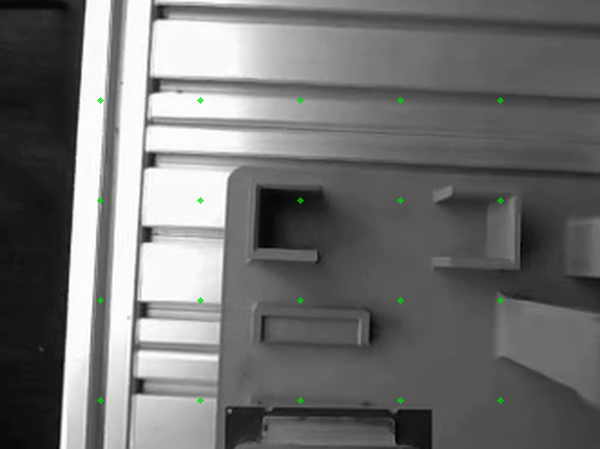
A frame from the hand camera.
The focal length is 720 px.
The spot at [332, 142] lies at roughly 15.0 in from the camera.
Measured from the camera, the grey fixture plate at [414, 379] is 14.6 in away.
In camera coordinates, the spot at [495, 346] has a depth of 14.6 in.
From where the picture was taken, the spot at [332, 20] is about 15.1 in away.
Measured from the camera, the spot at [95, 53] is 14.9 in away.
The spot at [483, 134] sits 15.1 in from the camera.
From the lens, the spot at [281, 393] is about 14.4 in away.
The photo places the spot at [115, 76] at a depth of 15.1 in.
